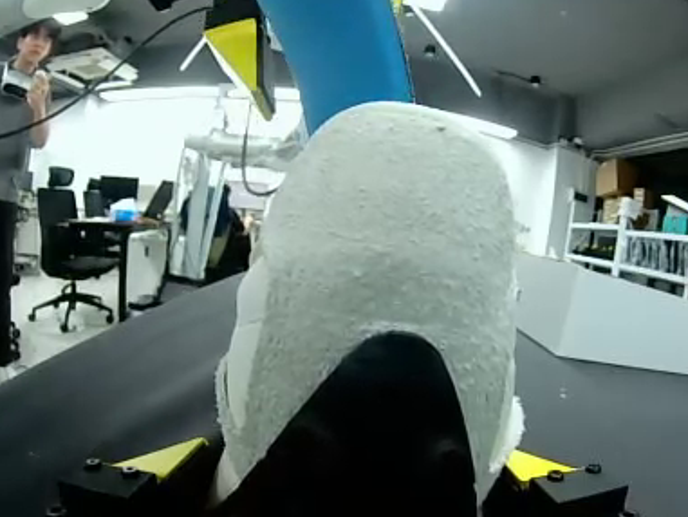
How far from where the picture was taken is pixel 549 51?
3.470m

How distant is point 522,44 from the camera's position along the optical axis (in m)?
3.549

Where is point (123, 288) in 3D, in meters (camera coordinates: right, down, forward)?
(-1.105, 0.115, 1.692)

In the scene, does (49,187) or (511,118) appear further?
(511,118)

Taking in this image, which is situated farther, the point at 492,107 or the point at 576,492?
the point at 492,107

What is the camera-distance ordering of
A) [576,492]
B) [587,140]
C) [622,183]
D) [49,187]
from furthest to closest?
[587,140] → [622,183] → [49,187] → [576,492]

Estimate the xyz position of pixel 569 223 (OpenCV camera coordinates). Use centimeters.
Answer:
(298.0, -56.4, 445.0)

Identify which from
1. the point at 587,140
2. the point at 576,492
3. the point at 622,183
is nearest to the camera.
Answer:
the point at 576,492

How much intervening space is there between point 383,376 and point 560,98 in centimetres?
580.6

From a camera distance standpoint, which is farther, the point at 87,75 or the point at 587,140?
the point at 587,140

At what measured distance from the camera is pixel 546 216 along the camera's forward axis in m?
4.546

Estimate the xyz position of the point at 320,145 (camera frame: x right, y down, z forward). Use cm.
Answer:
(-0.5, -2.6, 8.6)

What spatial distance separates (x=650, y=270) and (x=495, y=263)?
3.874 meters

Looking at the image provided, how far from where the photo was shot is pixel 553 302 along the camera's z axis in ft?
1.271

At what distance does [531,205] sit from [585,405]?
16.543 ft

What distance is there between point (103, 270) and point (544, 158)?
515.7 centimetres

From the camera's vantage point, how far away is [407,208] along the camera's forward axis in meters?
0.078

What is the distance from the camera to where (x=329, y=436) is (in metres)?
0.063

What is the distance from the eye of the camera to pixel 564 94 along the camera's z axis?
436.7 centimetres

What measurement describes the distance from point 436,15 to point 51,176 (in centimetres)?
389.9

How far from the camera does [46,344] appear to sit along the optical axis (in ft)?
5.843

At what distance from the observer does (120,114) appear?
4555 millimetres

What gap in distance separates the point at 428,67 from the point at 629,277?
346.5cm
